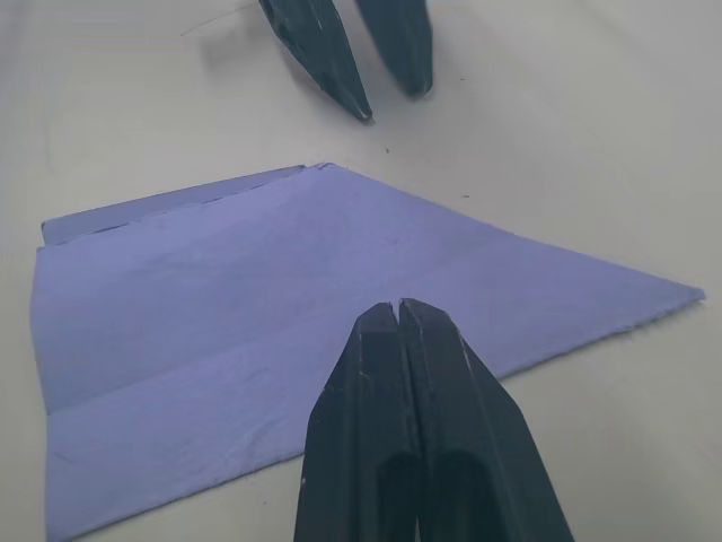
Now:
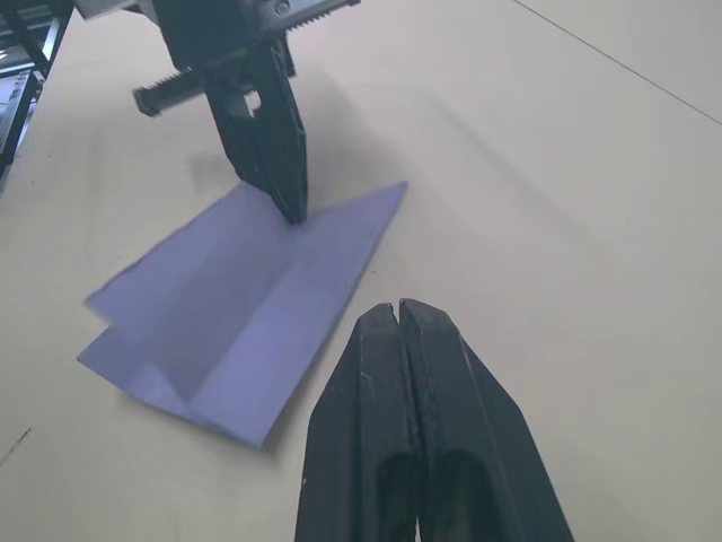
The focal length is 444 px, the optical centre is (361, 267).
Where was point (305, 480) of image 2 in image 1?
on the gripper
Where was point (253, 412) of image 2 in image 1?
[269, 375]
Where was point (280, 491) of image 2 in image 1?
hidden
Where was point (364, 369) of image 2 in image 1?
on the gripper
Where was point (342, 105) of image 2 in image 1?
out of view
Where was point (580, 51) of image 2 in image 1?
out of view
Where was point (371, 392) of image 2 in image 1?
on the gripper
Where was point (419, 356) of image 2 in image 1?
on the gripper
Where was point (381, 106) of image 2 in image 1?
out of view
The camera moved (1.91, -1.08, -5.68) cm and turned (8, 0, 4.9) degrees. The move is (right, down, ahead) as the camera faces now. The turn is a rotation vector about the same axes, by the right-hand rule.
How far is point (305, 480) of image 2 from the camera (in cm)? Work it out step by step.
Same point in image 1: it moves with the camera, so can't triangulate
Depth by eye ≈ 5.8 cm
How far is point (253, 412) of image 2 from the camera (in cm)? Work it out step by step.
Same point in image 1: (269, 375)
Lens distortion: small
Corrected for the turn = (269, 375) rotated by (-8, 0, -4.9) degrees = (277, 451)
Shift in y = 451 − 412 = 39 px
Pixels from centre = 451 − 267 = 184 px
Depth = (focal length × move down − pixels from centre × move ahead) / shift = (444 × (-1.08) − 184 × (-5.68)) / 39 = (-479.52 − (-1045.12)) / 39 = 565.6 / 39 = 14.5 cm
